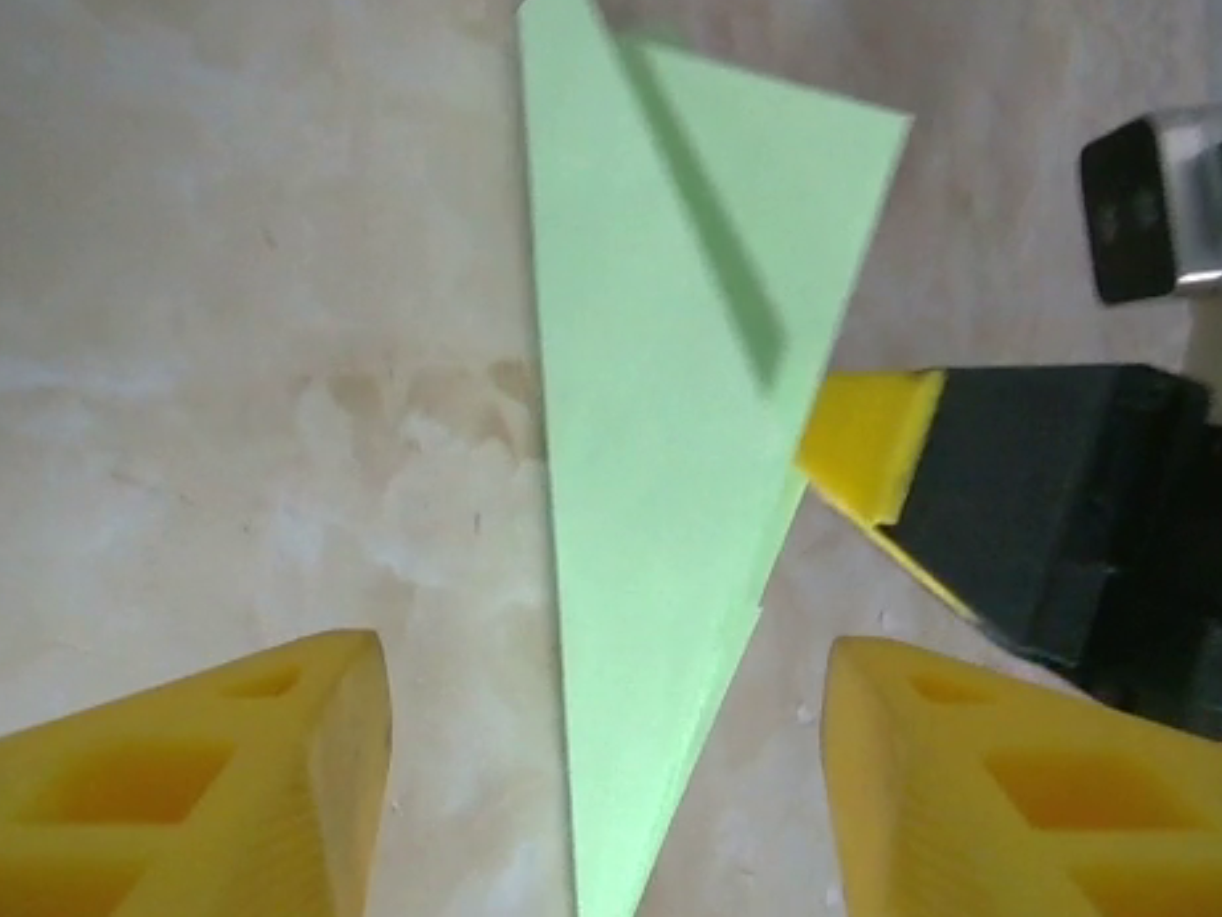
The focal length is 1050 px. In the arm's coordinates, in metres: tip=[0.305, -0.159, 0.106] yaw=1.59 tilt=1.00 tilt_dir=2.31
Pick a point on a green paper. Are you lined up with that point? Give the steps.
Green paper: at (706, 192)
Going straight down, the gripper lands at: (134, 589)
Gap right in the image ≈ 0.091 m
Gap up in the image ≈ 0.070 m
Image right, in the arm's axes = (cos(yaw), sin(yaw)) = (cos(1.59), sin(1.59)) = (-0.019, 1.000)
Image up, in the arm's axes = (-sin(yaw), cos(yaw)) = (-1.000, -0.019)
Move = gap right · image right + gap up · image up = 0.091 · (-0.019, 1.000) + 0.070 · (-1.000, -0.019) = (-0.072, 0.090) m
New position = tip + move = (0.305, -0.159) + (-0.072, 0.090) = (0.233, -0.069) m
Distance to move = √((-0.072)² + 0.090²) = 0.115 m
Lined up (within 0.02 m)? 0.115 ≥ 0.02, so no
